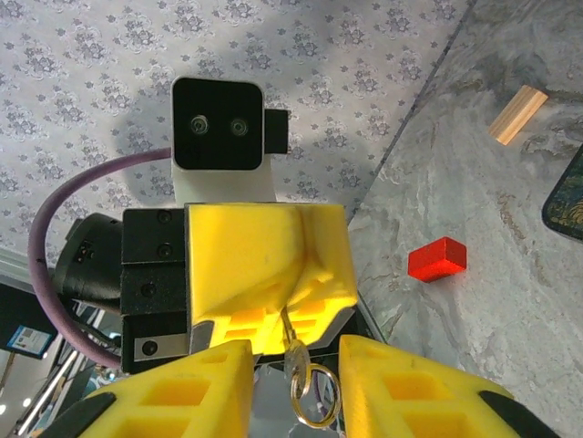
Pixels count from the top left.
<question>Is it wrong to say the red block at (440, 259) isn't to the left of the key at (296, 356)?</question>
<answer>No</answer>
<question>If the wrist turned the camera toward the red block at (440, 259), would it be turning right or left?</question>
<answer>Right</answer>
